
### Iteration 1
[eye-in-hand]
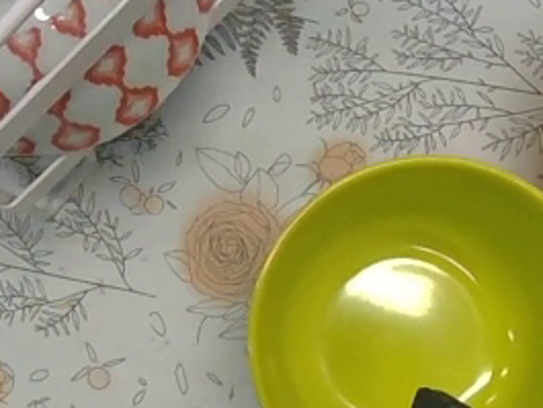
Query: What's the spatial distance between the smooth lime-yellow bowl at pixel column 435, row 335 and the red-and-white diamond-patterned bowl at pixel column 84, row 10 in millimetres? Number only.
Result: 162
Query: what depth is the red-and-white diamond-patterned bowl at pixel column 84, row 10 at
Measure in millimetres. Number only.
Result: 246
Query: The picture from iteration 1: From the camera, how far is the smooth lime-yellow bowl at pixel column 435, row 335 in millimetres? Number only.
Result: 292

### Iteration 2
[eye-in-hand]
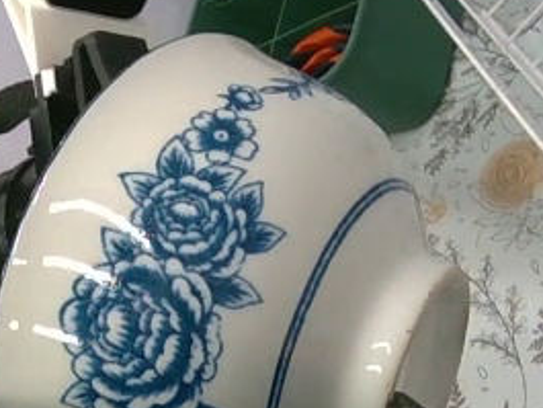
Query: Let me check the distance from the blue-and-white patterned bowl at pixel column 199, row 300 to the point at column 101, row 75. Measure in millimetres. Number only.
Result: 136
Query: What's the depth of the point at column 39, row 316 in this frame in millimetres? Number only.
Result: 121
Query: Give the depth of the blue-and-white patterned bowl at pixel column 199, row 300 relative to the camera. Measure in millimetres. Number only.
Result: 120

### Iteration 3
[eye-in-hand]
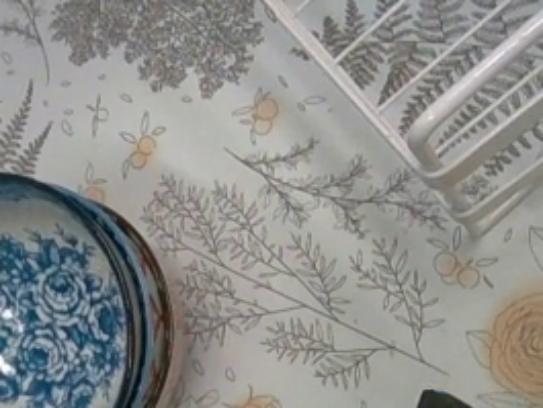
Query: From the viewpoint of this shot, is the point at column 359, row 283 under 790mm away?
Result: Yes.
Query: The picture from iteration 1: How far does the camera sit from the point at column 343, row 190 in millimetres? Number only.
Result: 254
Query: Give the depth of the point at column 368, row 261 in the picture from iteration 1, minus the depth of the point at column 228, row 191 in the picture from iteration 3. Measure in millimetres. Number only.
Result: -68

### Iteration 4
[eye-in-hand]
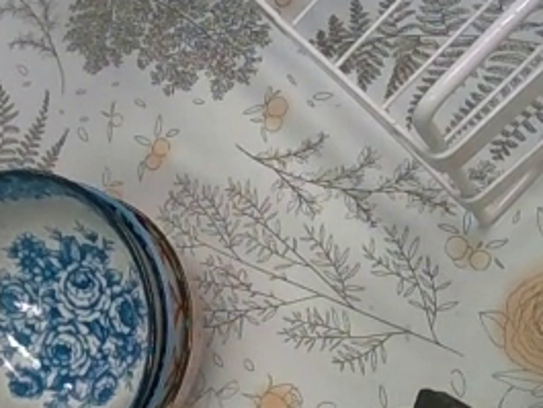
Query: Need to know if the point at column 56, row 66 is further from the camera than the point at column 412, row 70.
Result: Yes.

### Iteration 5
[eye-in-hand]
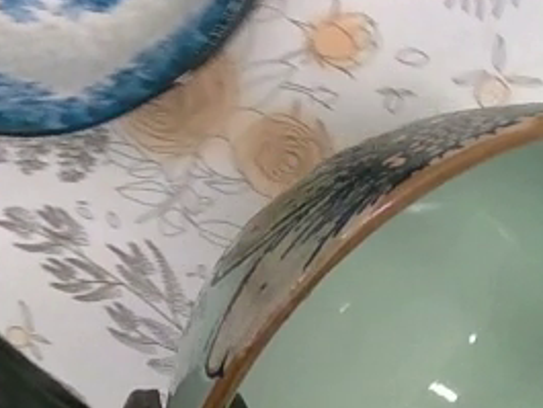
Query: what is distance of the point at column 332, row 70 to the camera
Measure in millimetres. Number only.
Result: 254
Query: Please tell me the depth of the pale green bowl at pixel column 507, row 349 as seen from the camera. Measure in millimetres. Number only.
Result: 184
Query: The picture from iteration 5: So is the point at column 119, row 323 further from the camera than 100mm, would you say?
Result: Yes.
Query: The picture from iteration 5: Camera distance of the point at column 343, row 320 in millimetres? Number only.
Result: 176
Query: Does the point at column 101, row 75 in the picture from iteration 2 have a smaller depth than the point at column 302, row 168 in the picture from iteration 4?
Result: Yes.
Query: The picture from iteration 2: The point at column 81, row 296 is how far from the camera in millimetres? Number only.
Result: 120
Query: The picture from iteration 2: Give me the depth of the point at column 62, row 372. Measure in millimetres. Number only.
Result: 120
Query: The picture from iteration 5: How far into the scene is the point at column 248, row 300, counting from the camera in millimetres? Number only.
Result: 116
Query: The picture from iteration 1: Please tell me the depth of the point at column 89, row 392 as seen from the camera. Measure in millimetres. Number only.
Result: 324
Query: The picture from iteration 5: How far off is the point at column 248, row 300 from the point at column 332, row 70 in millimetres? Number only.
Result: 149
